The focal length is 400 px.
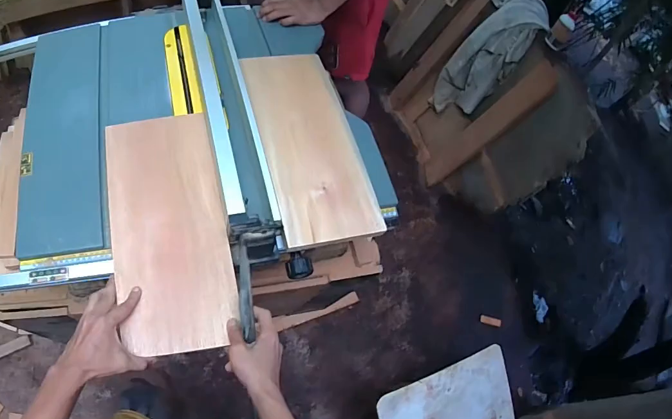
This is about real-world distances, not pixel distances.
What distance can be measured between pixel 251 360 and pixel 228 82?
498 millimetres

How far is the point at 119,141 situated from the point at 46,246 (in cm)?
21.6

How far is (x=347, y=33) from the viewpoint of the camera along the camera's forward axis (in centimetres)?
105.9

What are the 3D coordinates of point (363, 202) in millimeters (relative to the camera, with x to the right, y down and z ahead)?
(48, -12, 681)

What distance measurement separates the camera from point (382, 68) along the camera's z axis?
81.93 inches

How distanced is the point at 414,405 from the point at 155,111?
40.24 inches

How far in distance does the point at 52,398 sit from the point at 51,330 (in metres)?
0.650

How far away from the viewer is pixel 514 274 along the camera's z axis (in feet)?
6.906

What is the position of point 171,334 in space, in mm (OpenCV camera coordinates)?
(-222, 176, 497)

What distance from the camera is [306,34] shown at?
2.814 feet

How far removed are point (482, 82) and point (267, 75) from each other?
1262mm

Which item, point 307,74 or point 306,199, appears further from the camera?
point 307,74

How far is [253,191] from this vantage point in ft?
2.008

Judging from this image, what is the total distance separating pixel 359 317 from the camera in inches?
60.33

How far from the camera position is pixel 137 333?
18.93 inches

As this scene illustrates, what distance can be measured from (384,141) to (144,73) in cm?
144.6

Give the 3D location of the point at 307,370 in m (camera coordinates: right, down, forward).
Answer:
(-0.080, 0.595, 1.396)

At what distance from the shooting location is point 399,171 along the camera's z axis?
1.922 meters

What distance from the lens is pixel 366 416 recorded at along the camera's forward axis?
135.8cm
